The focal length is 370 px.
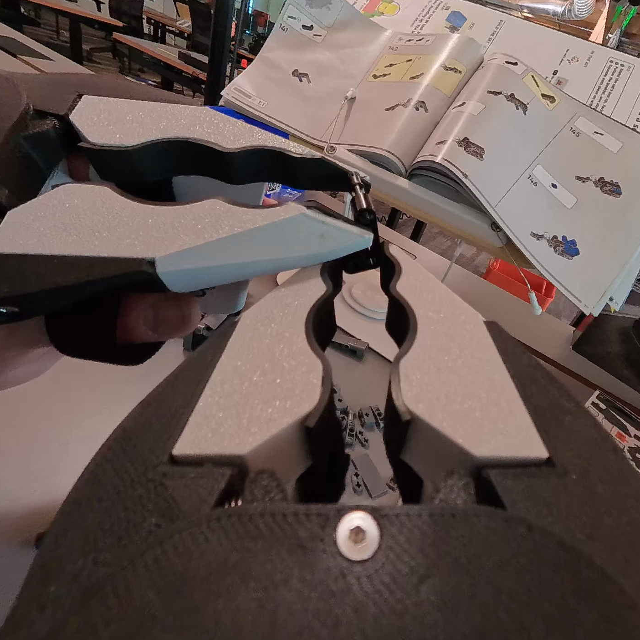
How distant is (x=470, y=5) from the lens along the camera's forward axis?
415mm

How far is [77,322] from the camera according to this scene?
12.4 centimetres

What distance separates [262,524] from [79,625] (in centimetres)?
2.1

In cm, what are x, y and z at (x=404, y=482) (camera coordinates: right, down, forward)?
(7.1, 12.6, 30.2)

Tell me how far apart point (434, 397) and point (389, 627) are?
38 millimetres

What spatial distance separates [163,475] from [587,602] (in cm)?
6.2

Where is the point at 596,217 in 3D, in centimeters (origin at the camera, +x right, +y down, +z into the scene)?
(27.8, -10.3, 32.5)

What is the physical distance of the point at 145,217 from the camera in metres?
0.108

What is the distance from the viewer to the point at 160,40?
15.413ft

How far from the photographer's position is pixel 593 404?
44.5 cm

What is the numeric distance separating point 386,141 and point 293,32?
215 millimetres

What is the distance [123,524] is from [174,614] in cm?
1.8

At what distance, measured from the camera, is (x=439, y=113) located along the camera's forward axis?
361 millimetres

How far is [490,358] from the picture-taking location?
80mm

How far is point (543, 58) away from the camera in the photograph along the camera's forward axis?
378 mm

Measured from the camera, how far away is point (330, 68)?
1.371 ft

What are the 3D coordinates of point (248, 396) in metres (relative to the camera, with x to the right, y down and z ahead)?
(-0.013, 0.014, 0.078)
